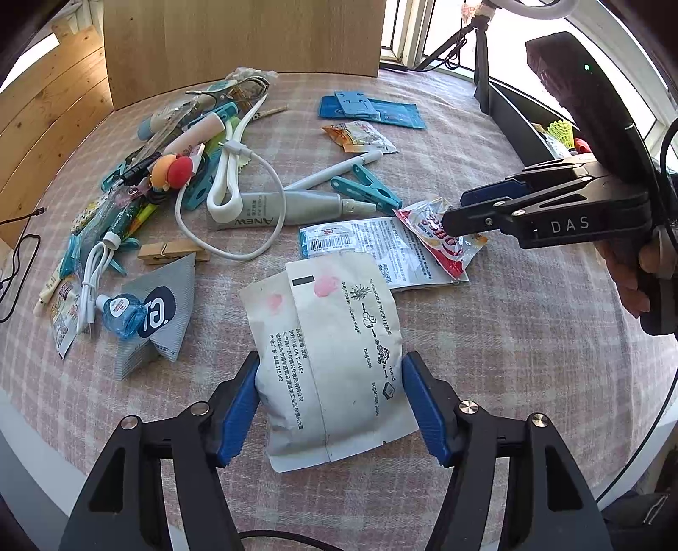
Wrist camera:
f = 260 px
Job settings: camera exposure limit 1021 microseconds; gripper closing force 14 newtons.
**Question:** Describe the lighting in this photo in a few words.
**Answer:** Bright daylight from the windows.

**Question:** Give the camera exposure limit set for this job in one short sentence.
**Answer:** The camera exposure limit is 1021 microseconds.

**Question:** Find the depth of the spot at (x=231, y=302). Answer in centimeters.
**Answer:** ~15.1 centimeters.

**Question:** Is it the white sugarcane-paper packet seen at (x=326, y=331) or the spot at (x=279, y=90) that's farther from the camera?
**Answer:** The spot at (x=279, y=90).

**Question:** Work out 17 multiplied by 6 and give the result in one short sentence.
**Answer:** 17 multiplied by 6 is 102.

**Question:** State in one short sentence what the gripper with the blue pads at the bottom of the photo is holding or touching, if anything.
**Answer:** It is holding a white packet with dark printed text between its blue pads.

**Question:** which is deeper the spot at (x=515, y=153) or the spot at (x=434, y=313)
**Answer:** The spot at (x=515, y=153).

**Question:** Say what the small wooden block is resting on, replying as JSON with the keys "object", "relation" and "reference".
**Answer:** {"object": "small wooden block", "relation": "on", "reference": "checked tablecloth"}

